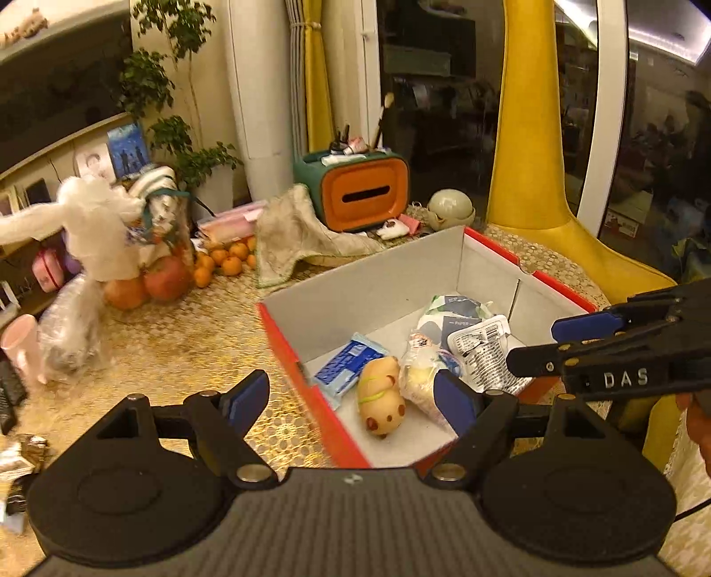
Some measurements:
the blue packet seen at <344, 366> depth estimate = 359 mm
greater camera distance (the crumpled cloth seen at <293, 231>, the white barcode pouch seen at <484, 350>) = The crumpled cloth
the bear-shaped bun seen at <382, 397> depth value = 291 mm
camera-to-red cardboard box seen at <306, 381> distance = 243 mm
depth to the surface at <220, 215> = 618 mm
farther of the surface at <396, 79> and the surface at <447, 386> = The surface at <396, 79>
